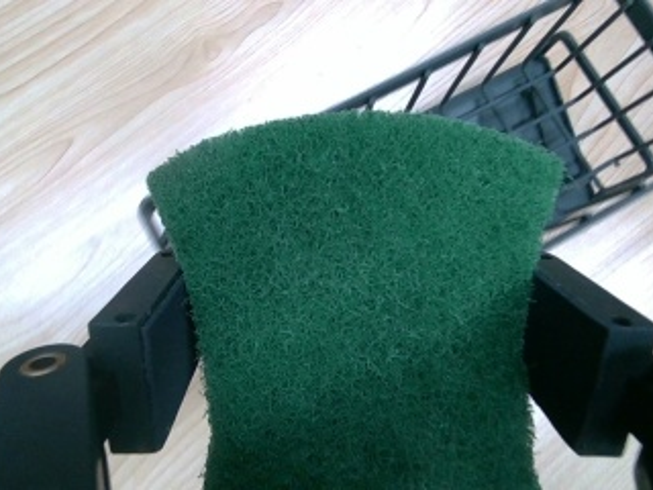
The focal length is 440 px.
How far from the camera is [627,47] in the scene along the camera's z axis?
313 millimetres

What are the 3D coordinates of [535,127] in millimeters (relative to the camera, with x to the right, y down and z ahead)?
(120, -68, 260)

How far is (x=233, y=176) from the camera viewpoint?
0.236 feet

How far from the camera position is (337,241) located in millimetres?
73

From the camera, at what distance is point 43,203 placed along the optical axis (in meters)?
0.258

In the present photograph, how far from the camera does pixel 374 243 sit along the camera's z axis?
7.3 centimetres

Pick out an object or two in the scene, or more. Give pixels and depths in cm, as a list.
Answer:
- sponge (356, 307): 7.4 cm

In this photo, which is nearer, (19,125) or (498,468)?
(498,468)

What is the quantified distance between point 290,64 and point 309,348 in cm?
25.4

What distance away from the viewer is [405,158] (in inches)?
2.85

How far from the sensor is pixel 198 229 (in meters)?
0.073

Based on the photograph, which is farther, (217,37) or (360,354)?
(217,37)

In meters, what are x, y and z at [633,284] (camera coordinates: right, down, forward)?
(0.193, 0.025, 0.284)

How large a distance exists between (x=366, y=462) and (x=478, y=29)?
12.20 inches

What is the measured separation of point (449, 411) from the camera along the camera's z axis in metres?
0.076

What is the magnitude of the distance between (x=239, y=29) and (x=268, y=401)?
0.277 m

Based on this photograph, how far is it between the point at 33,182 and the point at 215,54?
0.454 feet
